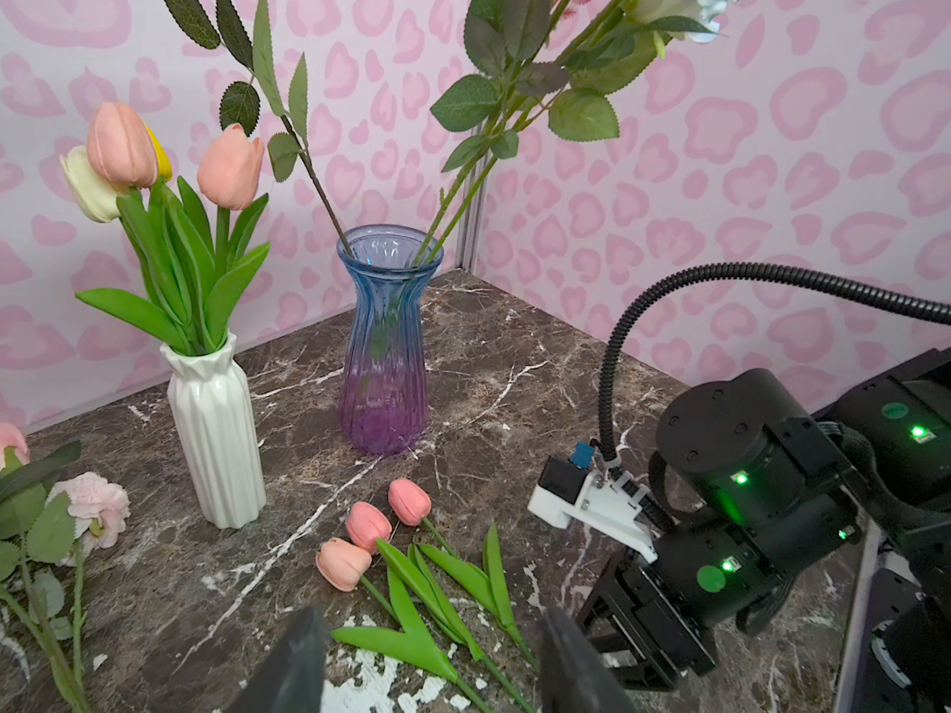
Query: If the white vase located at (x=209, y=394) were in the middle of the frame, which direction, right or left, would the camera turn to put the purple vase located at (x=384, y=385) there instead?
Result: right
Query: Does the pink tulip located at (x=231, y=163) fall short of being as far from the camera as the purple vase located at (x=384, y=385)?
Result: yes
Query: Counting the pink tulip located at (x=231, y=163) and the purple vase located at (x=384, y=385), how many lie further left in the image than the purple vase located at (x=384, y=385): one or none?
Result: one
